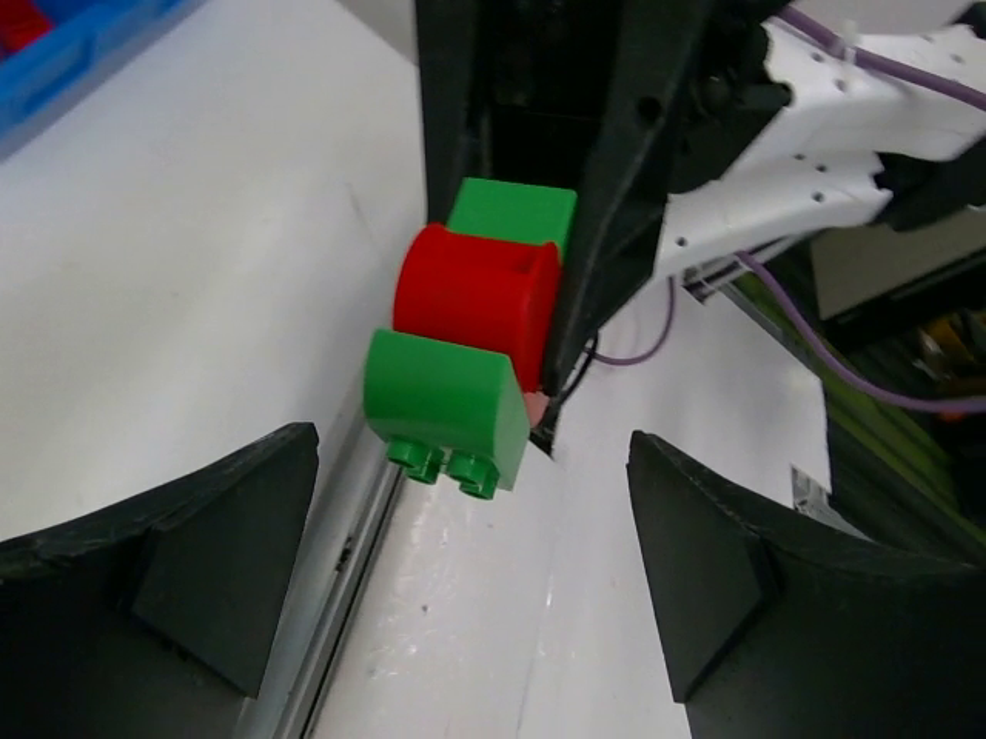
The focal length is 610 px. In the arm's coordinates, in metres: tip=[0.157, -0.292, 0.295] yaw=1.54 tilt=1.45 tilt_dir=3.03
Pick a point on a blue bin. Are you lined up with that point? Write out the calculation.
Blue bin: at (97, 34)
Spot straight below the gripper: (468, 442)
Error right in the picture ~ -0.164 m
Error up in the picture ~ 0.330 m
Picture right, in the arm's axes = (cos(yaw), sin(yaw)) = (cos(1.54), sin(1.54)) = (0.031, 1.000)
Picture up, in the arm's axes = (-sin(yaw), cos(yaw)) = (-1.000, 0.031)
Move = error right * picture right + error up * picture up = -0.164 * (0.031, 1.000) + 0.330 * (-1.000, 0.031) = (-0.335, -0.154) m
New position = tip + move = (0.157, -0.292) + (-0.335, -0.154) = (-0.178, -0.446) m
Distance to move = sqrt((-0.335)**2 + (-0.154)**2) = 0.369 m
Lined up (within 0.02 m)? 0.369 >= 0.02, so no
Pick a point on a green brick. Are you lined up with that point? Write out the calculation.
Green brick: at (526, 214)
Spot straight below the gripper: (468, 442)
Error right in the picture ~ 0.001 m
Error up in the picture ~ 0.058 m
Picture right, in the arm's axes = (cos(yaw), sin(yaw)) = (cos(1.54), sin(1.54)) = (0.031, 1.000)
Picture up, in the arm's axes = (-sin(yaw), cos(yaw)) = (-1.000, 0.031)
Move = error right * picture right + error up * picture up = 0.001 * (0.031, 1.000) + 0.058 * (-1.000, 0.031) = (-0.058, 0.003) m
New position = tip + move = (0.157, -0.292) + (-0.058, 0.003) = (0.099, -0.289) m
Distance to move = sqrt((-0.058)**2 + 0.003**2) = 0.058 m
Lined up (within 0.02 m)? 0.058 >= 0.02, so no
